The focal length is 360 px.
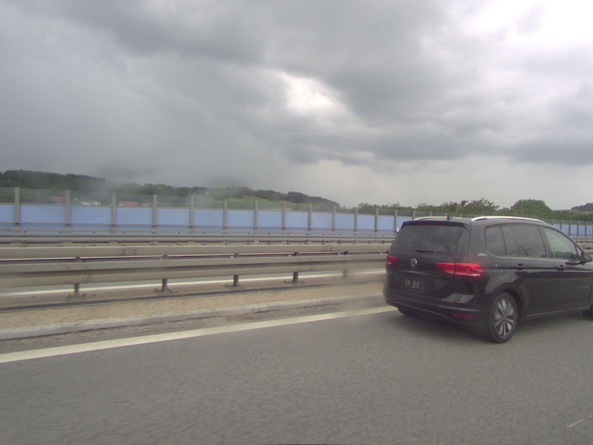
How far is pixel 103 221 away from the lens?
63.3ft

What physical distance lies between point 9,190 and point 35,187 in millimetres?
965

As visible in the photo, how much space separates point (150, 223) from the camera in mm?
20361

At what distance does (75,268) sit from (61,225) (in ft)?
45.6

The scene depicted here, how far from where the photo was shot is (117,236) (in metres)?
18.2

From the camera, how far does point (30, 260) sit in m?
5.32

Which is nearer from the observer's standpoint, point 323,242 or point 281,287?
point 281,287

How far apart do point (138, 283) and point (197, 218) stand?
48.7ft

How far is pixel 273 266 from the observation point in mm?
3371

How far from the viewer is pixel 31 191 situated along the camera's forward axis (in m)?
17.7

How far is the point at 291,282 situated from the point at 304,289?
0.56 feet

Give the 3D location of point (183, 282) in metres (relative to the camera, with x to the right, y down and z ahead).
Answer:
(-2.27, 1.15, 7.43)

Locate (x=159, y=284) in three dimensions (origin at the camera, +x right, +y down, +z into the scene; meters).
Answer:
(-2.64, 1.14, 7.10)

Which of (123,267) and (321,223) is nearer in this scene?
(123,267)

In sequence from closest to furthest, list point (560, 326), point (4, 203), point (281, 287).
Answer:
1. point (281, 287)
2. point (560, 326)
3. point (4, 203)

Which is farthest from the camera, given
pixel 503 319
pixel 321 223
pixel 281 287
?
pixel 321 223

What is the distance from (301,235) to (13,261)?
18274 mm

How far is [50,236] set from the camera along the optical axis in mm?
18156

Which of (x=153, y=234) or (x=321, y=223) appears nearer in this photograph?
(x=153, y=234)

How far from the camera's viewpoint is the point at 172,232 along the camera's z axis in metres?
19.6

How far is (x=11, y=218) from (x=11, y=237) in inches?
34.5

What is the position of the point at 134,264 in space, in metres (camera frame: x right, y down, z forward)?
(-2.66, 0.67, 6.06)

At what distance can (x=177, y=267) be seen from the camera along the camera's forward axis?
639 cm
